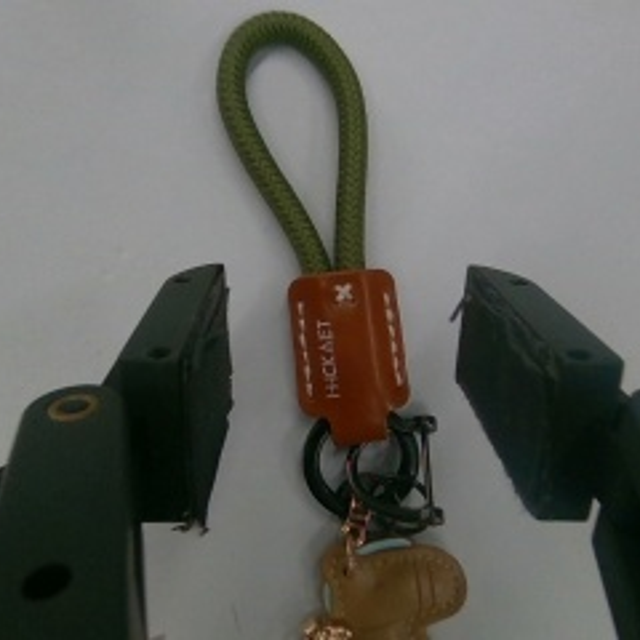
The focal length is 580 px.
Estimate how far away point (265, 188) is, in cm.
14.2
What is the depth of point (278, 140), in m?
0.147
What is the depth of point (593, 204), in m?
0.158
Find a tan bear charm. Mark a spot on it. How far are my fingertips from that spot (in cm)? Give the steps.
Where the fingertips would meet: pixel (335, 295), depth ≈ 10.8 cm
Tan bear charm: pixel (401, 590), depth ≈ 13.9 cm
Forward = object depth - fingertip depth = 13.9 - 10.8 = 3.1 cm
Right of the fingertips ≈ 1.7 cm
Down from the fingertips ≈ 7.0 cm
Straight-line distance = sqrt(forward^2 + right^2 + down^2) = sqrt(3.1^2 + 1.7^2 + 7.0^2) = 7.8 cm
